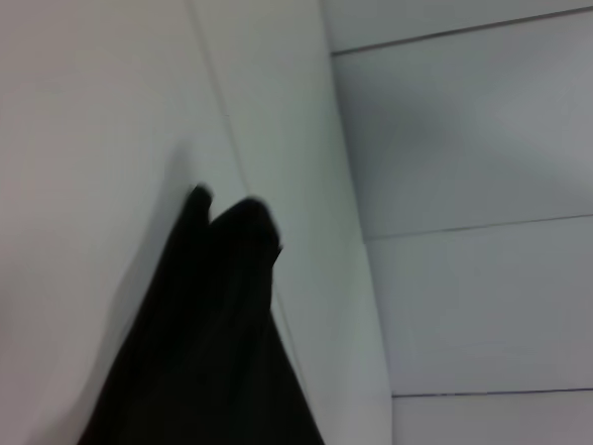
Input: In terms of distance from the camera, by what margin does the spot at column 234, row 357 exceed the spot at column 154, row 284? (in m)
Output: 0.053 metres
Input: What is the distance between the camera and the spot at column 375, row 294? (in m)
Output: 1.199 metres
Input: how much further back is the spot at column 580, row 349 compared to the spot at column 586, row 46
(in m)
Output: 0.257 metres
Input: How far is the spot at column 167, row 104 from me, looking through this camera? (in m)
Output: 0.317 metres
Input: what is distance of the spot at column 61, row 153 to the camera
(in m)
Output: 0.216 metres
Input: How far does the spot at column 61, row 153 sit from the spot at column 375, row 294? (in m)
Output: 1.025 metres
